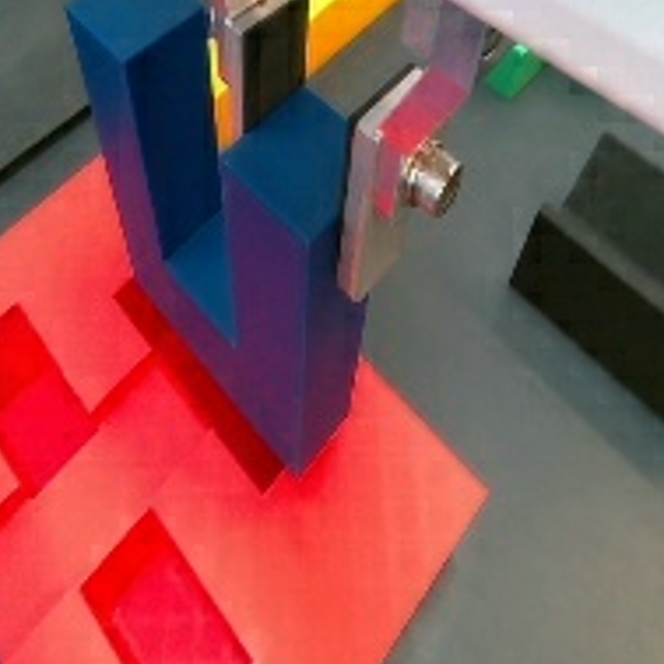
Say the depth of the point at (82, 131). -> I'd say 36.9 centimeters.
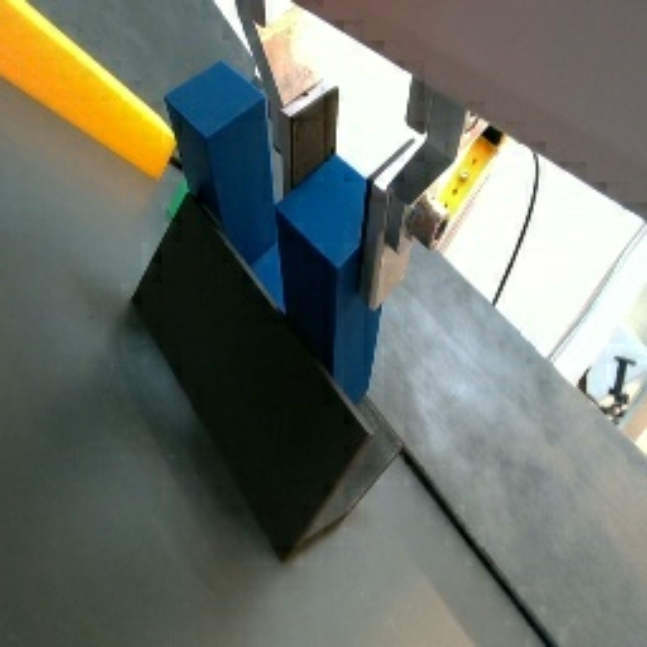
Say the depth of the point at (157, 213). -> I'd say 31.6 centimeters.
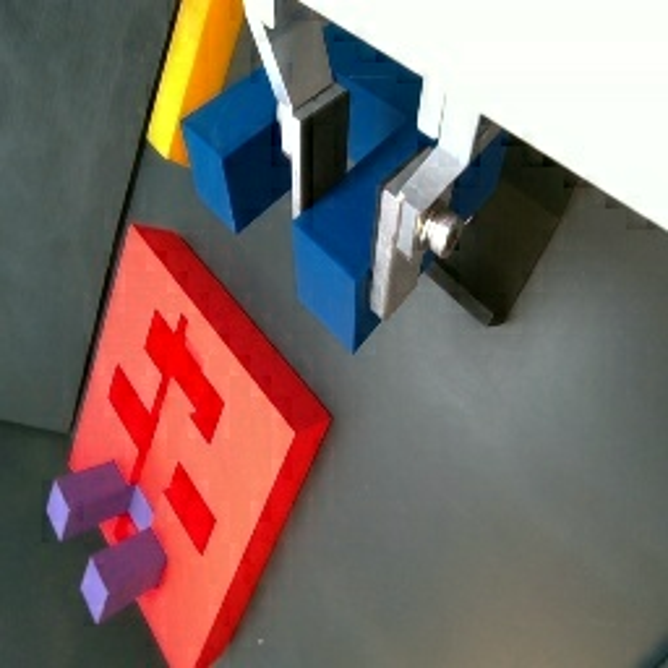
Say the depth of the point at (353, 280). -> I'd say 13.7 centimeters.
